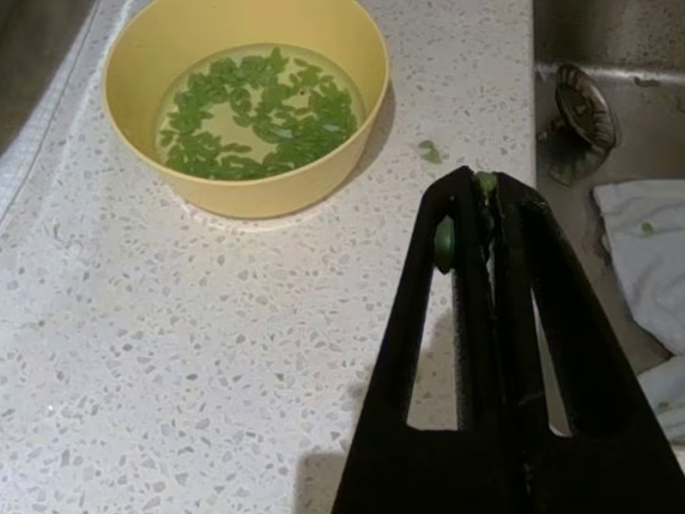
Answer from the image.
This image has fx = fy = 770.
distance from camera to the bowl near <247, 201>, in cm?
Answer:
around 32.4 cm
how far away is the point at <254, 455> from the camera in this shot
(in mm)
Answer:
around 301 mm
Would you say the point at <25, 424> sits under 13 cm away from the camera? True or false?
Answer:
false
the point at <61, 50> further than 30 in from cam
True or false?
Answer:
false
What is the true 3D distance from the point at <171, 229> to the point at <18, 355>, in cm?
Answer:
around 8.1 cm
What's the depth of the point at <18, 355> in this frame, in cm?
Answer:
around 33.4 cm
